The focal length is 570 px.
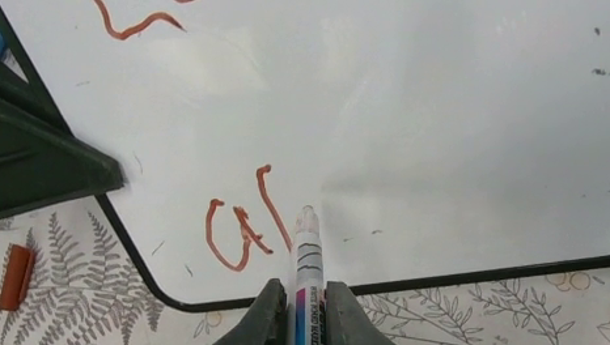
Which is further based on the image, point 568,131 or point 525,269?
point 525,269

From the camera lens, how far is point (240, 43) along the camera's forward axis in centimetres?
20.8

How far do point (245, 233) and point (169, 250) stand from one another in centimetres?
4.1

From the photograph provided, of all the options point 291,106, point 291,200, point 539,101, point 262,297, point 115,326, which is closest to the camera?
point 262,297

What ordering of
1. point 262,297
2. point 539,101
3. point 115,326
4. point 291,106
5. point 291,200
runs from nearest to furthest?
point 262,297 < point 539,101 < point 291,106 < point 291,200 < point 115,326

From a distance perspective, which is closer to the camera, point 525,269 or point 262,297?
point 262,297

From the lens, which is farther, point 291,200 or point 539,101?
point 291,200

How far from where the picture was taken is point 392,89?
0.670 feet

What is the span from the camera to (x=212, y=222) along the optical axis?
0.251 metres

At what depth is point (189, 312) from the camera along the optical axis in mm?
305

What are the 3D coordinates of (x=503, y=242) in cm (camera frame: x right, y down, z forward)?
(8.0, 2.8, 22.5)

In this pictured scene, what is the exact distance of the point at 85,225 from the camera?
0.357 m

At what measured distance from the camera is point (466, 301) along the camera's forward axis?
0.845ft

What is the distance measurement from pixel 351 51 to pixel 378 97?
1.9cm

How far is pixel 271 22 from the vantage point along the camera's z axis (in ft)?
0.662

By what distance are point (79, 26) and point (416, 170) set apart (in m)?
0.138

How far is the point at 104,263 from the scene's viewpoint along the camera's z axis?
339 mm

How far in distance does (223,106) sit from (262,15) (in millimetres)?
39

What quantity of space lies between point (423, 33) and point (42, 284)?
11.09 inches

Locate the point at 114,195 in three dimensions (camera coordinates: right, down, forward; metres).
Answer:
(-0.085, 0.011, 0.255)

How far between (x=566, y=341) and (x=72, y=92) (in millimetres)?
231

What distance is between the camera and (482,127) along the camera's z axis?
0.204 meters

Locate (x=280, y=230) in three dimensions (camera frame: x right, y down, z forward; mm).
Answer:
(-10, 26, 246)
